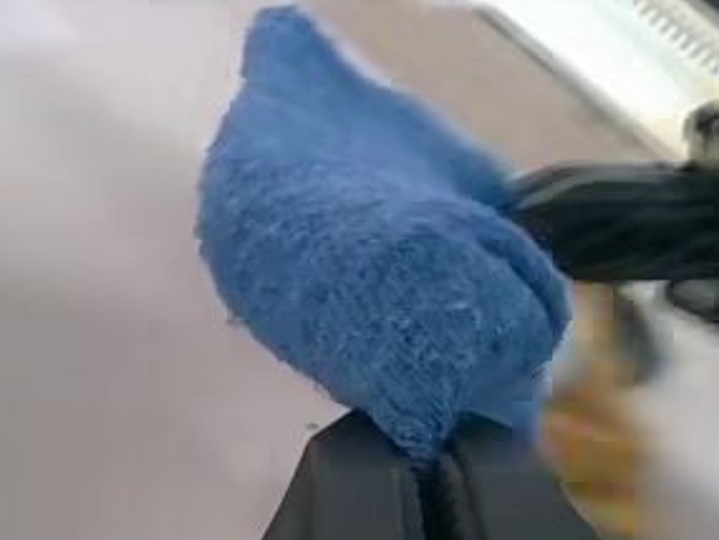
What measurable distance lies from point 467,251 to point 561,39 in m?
0.60

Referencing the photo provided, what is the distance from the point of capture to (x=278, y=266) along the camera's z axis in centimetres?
10.2

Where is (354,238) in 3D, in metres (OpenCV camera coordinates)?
(0.000, -0.003, 0.097)

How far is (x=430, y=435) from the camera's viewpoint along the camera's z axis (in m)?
0.09

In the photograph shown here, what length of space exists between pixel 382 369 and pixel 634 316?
367mm

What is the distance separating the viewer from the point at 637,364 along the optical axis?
1.374 ft

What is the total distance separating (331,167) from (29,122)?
0.21 m

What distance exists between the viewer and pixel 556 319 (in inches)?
4.01

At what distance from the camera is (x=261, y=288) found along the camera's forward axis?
4.06 inches

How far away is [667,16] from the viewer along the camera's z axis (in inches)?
26.68

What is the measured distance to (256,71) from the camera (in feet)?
0.52

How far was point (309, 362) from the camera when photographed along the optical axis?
0.10 metres

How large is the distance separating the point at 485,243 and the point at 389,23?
1.712ft

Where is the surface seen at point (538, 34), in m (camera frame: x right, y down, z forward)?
(0.117, -0.153, 0.674)

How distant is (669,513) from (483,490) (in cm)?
29.5

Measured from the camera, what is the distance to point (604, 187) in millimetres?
274

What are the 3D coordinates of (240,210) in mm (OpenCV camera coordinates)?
(-13, -6, 110)
